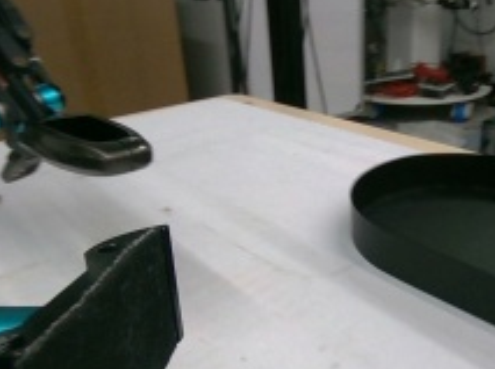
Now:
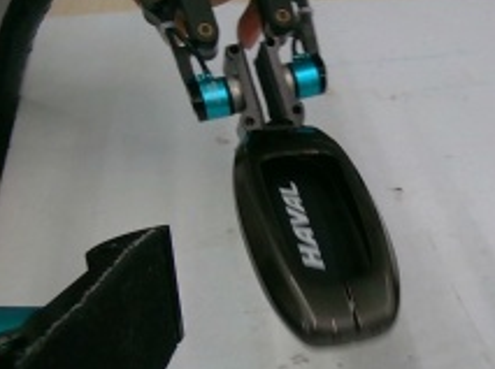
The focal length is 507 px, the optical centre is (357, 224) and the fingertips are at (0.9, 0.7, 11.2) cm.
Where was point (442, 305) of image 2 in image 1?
[230, 255]
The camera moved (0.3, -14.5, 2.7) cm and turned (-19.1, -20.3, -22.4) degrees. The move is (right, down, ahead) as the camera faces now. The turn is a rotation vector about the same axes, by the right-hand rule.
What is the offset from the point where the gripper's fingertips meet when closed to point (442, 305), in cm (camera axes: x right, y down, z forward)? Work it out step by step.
In image 1: (230, 255)
Lens distortion: small
With the camera's turn undone = (230, 255) rotated by (19.1, 20.3, 22.4) degrees = (440, 69)
Disparity in y = 69 − 305 = -236 px
Pixels from centre = 69 − 224 = -155 px
Depth = (focal length × move down − pixels from centre × move ahead) ÷ disparity = (507 × (-14.5) − (-155) × 2.7) ÷ (-236) = (-7351.5 − (-418.5)) ÷ (-236) = -6933 ÷ (-236) = 29.4 cm
Right of the camera = (x − centre x) × depth ÷ focal length = (442 − 357) × 29.4 ÷ 507 = 4.9 cm
Down from the camera = (y − centre y) × depth ÷ focal length = (305 − 224) × 29.4 ÷ 507 = 4.7 cm
From the fingertips = (right, down, depth) − fingertips = (4.9, 4.7, 29.4) − (0.9, 0.7, 11.2) = (4.0, 4.0, 18.2) cm
Would closing now pinch that exact spot? no
